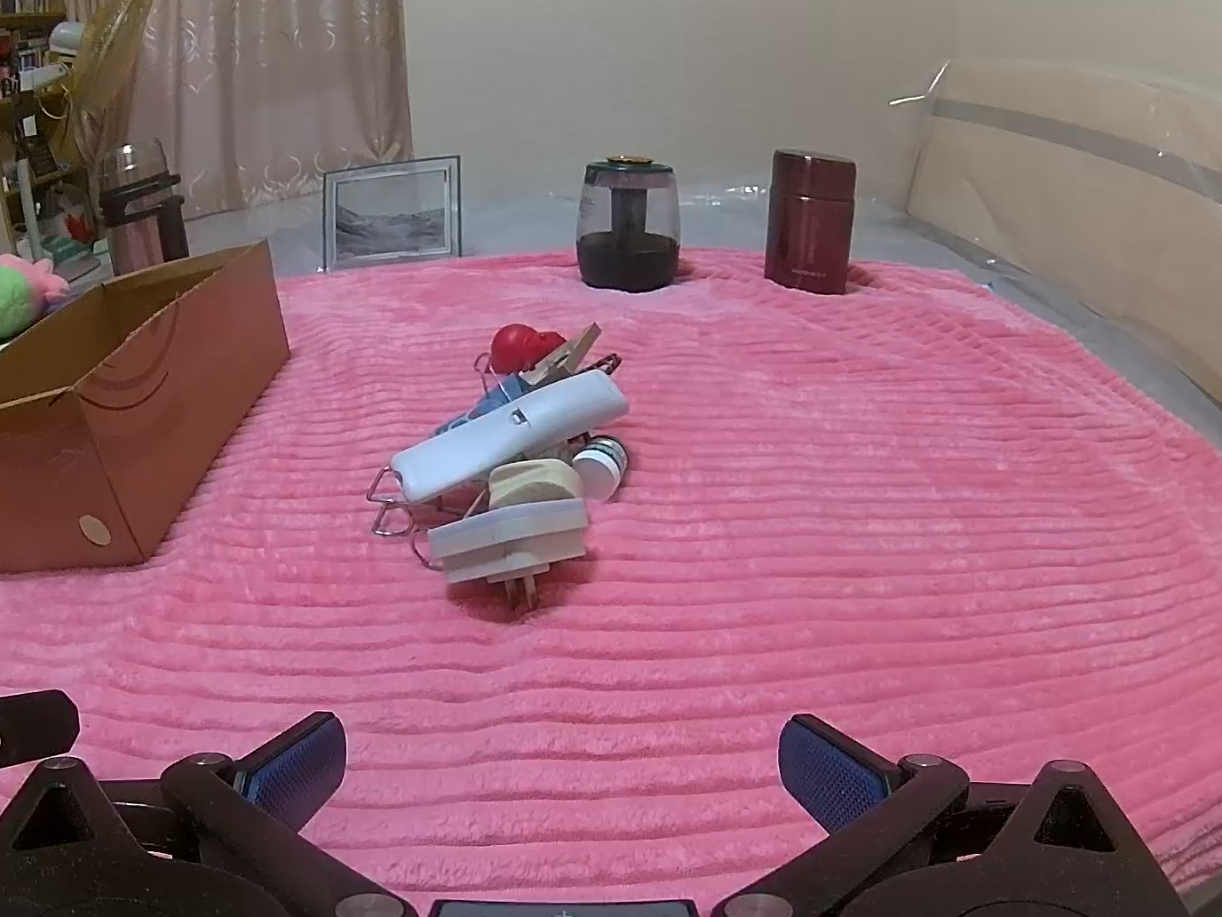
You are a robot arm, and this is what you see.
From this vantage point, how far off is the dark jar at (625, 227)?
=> About 70.7 cm.
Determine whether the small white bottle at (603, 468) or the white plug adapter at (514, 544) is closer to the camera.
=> The white plug adapter.
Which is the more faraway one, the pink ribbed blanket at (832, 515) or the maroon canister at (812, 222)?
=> The maroon canister.
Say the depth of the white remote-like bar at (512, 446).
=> About 37.9 cm.
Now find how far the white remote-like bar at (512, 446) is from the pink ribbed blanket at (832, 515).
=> About 19.6 cm.
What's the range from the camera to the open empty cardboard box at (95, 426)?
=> About 31.2 cm.
